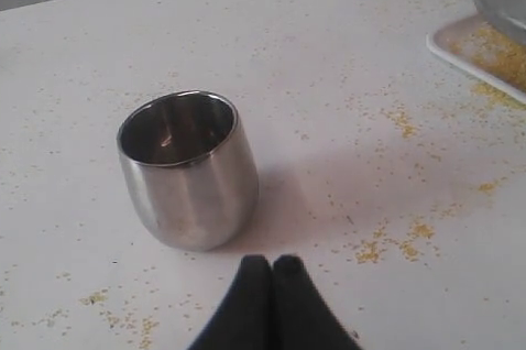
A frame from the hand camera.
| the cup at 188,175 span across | 2.7 inches. |
